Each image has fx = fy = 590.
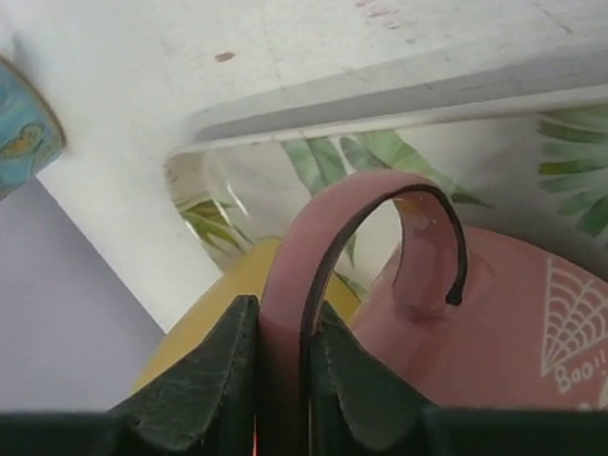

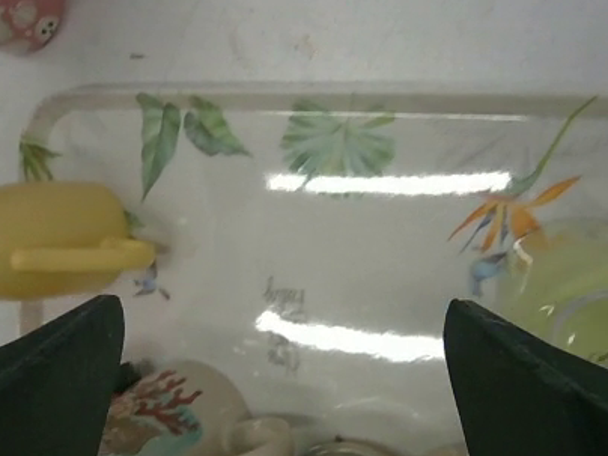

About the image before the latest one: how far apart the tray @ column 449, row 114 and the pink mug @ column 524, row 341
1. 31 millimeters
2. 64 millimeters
2

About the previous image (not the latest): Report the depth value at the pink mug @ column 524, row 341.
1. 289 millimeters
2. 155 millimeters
2

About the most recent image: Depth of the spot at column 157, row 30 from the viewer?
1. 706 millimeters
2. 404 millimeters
2

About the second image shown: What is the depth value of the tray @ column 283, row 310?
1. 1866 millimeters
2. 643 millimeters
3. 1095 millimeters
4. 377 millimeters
4

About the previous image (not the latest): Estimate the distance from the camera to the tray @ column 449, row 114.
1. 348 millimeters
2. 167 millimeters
2

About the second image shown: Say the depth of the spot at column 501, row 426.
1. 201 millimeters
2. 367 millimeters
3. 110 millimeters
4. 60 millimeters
3

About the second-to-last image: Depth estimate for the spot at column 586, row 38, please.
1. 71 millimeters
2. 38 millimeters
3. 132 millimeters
3

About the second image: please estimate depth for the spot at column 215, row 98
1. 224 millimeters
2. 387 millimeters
2

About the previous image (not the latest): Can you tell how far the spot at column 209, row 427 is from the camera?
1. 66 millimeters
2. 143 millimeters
1

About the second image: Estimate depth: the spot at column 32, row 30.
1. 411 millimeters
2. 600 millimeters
1

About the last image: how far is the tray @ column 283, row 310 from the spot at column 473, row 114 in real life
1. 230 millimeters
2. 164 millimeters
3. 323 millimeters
2

